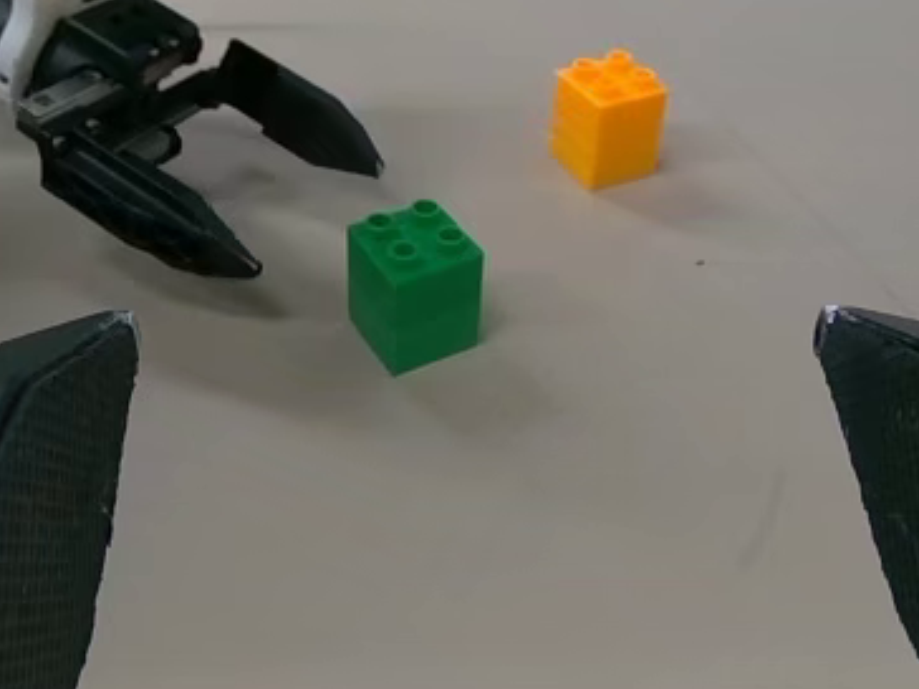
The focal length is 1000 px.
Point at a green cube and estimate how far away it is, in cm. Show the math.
Location: (415, 271)
Edges: (416, 203), (416, 364)
Size in pixels = 364 - 203 = 161 px
Physical size: about 4.9 cm
Depth = focal length * physical size / size in pixels = 1000 * 4.9 / 161 = 30.4 cm
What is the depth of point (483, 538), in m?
0.25
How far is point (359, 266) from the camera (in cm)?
30.3
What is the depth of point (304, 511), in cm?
25.9
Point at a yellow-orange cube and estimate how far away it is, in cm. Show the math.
Location: (612, 99)
Edges: (602, 186), (617, 51)
Size in pixels = sqrt((617 - 602)^2 + (186 - 51)^2) = 136 px
Physical size: about 5.4 cm
Depth = focal length * physical size / size in pixels = 1000 * 5.4 / 136 = 39.7 cm
